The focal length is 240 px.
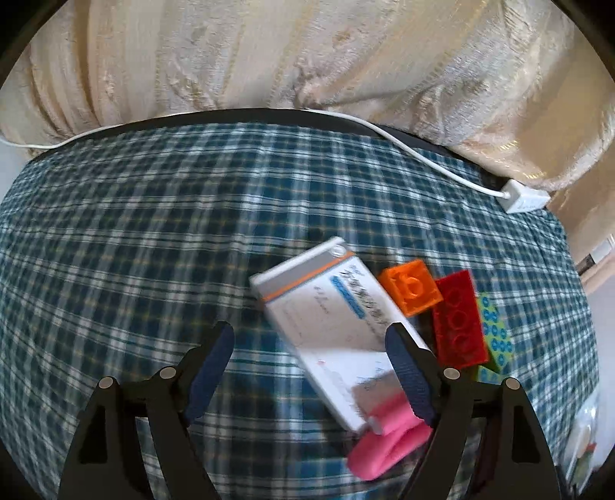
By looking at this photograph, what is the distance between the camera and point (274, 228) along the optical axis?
0.556 feet

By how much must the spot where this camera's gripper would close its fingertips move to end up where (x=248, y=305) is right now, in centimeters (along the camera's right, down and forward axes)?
(-3.6, -0.7, 0.7)

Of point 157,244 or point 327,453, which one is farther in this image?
point 157,244

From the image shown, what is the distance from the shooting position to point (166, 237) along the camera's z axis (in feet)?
0.504

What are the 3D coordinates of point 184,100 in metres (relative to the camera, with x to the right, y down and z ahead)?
(-0.175, -0.226, 0.244)

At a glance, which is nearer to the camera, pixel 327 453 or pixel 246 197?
pixel 327 453

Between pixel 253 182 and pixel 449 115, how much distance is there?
0.244 meters

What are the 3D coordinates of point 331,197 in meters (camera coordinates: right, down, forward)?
(0.020, -0.053, 0.195)

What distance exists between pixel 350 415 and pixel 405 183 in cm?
21.9

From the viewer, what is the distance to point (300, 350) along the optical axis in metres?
0.111

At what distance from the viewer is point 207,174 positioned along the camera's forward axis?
19.3cm

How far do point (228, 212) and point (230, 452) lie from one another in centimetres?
16.2

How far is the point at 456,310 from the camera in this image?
12.8cm

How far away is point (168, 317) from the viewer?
0.125 metres

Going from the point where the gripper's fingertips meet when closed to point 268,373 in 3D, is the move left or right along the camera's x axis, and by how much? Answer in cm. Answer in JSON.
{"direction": "left", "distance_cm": 2.2}

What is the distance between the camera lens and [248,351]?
0.124 meters

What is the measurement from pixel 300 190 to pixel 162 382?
17.2 centimetres

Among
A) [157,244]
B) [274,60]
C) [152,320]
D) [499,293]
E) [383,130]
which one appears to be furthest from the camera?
[383,130]

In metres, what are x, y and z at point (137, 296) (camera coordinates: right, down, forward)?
(-0.115, 0.024, 0.128)

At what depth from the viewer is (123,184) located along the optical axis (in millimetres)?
177

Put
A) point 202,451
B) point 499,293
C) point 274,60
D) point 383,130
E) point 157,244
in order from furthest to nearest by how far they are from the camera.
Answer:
point 383,130 → point 274,60 → point 499,293 → point 157,244 → point 202,451

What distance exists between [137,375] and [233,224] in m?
0.126

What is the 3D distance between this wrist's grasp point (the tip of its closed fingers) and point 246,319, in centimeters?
3.6

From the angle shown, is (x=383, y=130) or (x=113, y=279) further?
(x=383, y=130)

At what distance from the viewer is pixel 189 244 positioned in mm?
154

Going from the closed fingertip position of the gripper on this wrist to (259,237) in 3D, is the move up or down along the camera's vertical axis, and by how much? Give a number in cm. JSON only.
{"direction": "up", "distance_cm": 5.1}

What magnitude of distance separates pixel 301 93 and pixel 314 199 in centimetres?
17.4
